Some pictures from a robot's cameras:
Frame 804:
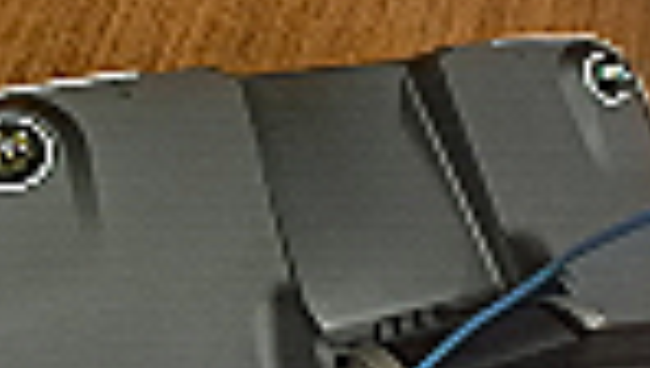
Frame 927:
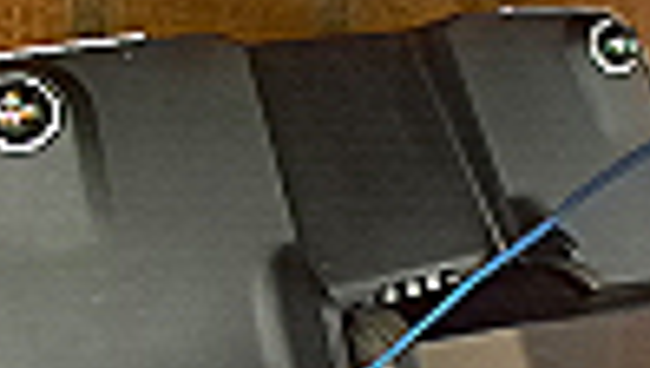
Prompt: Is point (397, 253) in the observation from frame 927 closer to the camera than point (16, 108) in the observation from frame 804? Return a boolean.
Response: False

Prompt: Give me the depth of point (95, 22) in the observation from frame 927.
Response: Around 73.0 cm.

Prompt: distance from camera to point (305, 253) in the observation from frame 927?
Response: Around 46.1 cm.

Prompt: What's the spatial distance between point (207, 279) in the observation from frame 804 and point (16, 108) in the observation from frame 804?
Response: Around 17.7 cm.

